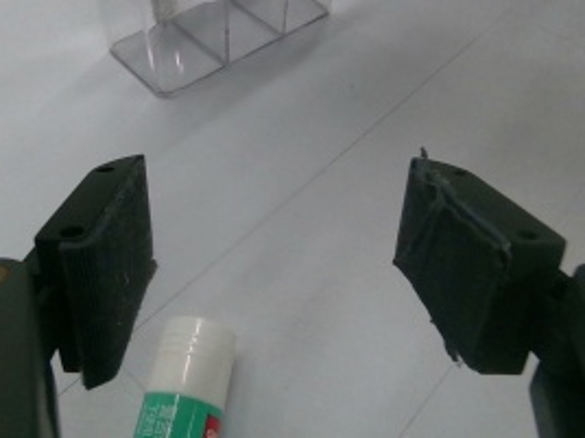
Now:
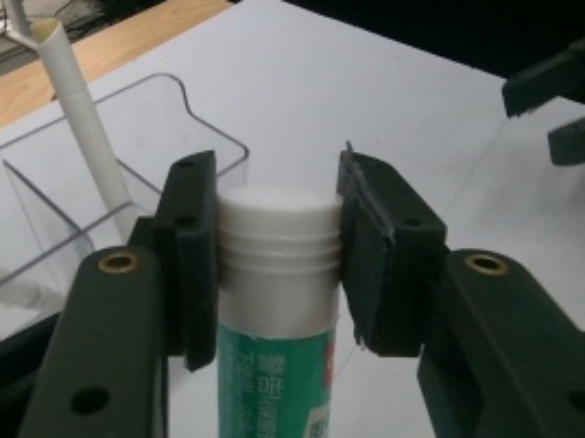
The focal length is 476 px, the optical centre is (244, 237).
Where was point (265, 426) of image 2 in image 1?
moved
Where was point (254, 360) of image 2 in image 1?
moved
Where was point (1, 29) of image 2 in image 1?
out of view
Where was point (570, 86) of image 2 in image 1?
out of view
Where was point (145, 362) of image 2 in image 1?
on the gripper
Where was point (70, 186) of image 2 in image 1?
out of view
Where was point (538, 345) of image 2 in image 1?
on the gripper
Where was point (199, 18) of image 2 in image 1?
out of view
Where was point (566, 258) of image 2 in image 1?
out of view
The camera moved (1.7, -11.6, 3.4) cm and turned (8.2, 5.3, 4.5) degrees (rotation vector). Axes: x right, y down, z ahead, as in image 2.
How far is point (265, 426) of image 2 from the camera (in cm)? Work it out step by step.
Match in image 1: it moved, so can't triangulate
Depth ≈ 10.1 cm
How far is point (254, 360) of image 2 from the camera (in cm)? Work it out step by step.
Match in image 1: it moved, so can't triangulate
Depth ≈ 9.9 cm
